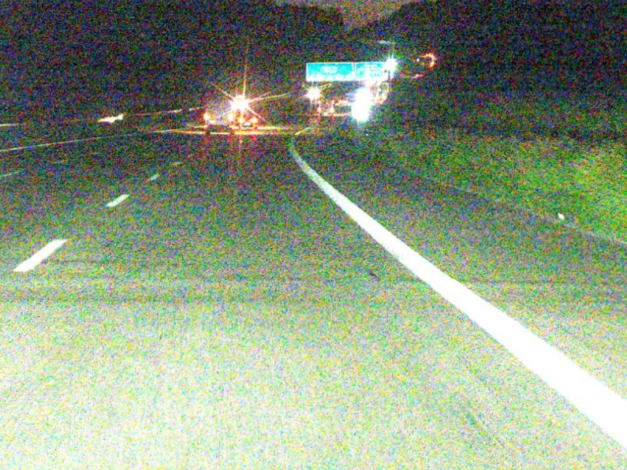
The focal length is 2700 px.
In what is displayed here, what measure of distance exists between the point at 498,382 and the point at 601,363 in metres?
1.56

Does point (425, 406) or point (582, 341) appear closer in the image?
point (425, 406)

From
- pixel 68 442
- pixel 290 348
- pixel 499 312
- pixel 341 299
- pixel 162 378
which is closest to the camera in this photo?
pixel 68 442

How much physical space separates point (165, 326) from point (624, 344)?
323 centimetres

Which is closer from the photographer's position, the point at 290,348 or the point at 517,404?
the point at 517,404

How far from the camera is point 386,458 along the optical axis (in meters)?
12.1

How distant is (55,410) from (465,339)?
515cm

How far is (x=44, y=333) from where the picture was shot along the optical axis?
18.3 meters

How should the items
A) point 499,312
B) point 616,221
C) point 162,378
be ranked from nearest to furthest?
point 162,378 < point 499,312 < point 616,221

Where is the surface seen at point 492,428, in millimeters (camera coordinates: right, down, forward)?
(878, 946, 13357)

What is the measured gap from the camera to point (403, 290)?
2378 cm

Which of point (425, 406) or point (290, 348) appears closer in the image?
point (425, 406)

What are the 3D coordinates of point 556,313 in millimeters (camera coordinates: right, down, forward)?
(1878, 599, 21003)

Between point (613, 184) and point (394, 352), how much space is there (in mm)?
22394

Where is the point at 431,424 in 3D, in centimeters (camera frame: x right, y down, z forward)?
(59, 95, 1368)

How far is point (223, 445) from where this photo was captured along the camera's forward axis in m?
12.5

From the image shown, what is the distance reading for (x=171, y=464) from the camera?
11.8 meters

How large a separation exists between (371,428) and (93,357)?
12.9 ft

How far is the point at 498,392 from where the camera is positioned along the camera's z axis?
15.2 metres

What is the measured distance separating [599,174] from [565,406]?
26.4 metres

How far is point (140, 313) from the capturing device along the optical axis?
20.4 metres

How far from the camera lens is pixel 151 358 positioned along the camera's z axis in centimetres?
1678

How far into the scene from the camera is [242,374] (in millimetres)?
15783
